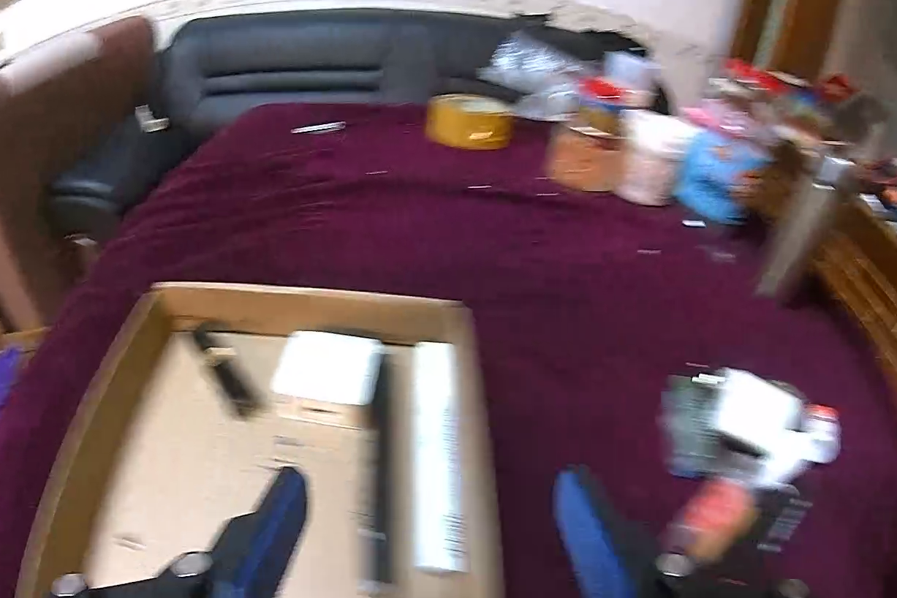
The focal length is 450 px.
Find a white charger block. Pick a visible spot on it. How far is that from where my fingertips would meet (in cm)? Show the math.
Where the fingertips would meet: at (427, 476), depth: about 13.1 cm
White charger block: at (329, 369), depth: about 24.0 cm
Forward = object depth - fingertip depth = 24.0 - 13.1 = 10.9 cm
Right of the fingertips: about -5.4 cm
Down from the fingertips: about -2.9 cm
Straight-line distance = sqrt(forward^2 + right^2 + down^2) = sqrt(10.9^2 + (-5.4)^2 + (-2.9)^2) = 12.5 cm
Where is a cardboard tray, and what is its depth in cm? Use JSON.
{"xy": [99, 391], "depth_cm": 19.9}
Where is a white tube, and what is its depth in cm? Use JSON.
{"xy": [438, 458], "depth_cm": 22.6}
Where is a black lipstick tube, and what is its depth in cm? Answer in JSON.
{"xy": [223, 376], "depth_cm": 23.9}
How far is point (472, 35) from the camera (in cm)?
115.9
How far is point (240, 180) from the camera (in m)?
0.416
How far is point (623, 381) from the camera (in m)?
0.293
